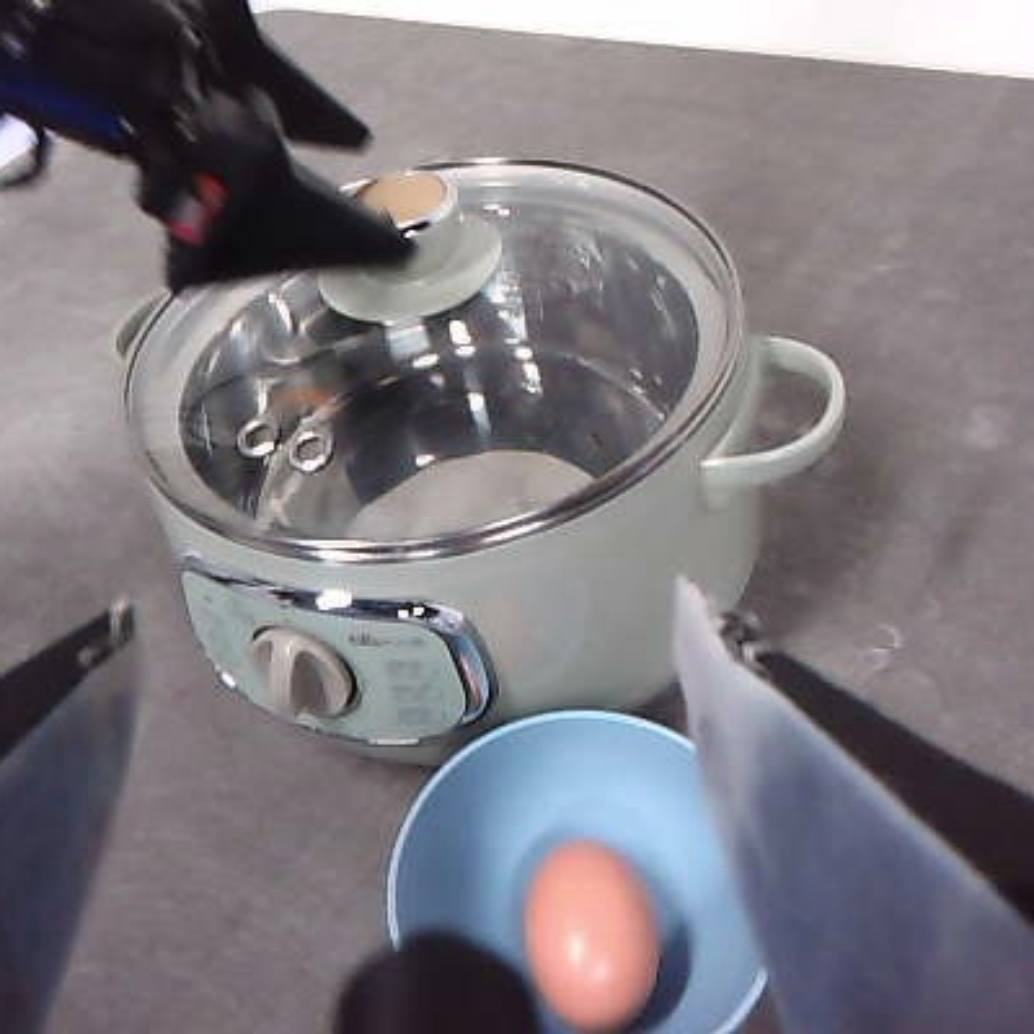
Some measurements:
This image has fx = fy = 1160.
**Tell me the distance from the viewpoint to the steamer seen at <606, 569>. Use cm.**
38.4 centimeters

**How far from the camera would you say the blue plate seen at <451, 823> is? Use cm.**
39.3 centimeters

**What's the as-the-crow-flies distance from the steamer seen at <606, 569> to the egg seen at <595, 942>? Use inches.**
4.5 inches

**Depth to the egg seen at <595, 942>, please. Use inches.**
14.2 inches

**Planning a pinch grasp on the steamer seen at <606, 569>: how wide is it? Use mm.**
239 millimeters

